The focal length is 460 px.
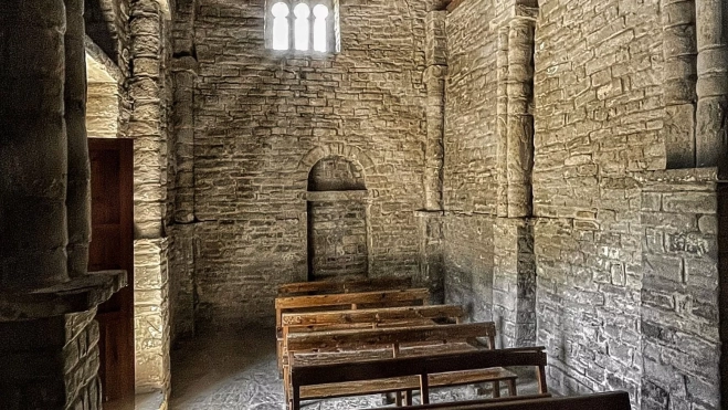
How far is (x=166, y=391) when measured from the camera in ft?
16.5

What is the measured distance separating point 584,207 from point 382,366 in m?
2.96

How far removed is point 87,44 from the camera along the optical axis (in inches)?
147

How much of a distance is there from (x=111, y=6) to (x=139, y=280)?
2844 millimetres

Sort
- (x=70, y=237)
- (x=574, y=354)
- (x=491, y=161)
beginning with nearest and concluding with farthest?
(x=70, y=237)
(x=574, y=354)
(x=491, y=161)

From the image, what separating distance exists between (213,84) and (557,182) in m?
5.72

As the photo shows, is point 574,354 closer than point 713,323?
No

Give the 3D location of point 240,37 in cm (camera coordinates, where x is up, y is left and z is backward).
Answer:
(292, 215, -791)

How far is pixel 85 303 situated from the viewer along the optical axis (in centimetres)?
197

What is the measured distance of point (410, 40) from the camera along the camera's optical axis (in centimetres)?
860

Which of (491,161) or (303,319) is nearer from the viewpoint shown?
(303,319)

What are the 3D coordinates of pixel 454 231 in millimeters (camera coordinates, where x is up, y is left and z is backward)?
(-469, -1601, -8047)

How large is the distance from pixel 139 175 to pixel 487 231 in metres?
4.79

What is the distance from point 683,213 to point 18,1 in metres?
4.22

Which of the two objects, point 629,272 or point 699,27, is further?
point 629,272

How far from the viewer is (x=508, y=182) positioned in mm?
6027

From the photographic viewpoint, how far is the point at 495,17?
20.7 feet

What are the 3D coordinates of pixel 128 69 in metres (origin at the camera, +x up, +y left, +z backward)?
(1.53, 2.65, -5.12)

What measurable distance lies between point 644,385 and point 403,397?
7.85ft

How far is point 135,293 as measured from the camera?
503cm

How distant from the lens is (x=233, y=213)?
7.90 metres

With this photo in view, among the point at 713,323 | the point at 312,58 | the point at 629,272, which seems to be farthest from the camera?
the point at 312,58

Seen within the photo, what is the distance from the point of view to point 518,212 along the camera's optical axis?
5934 mm
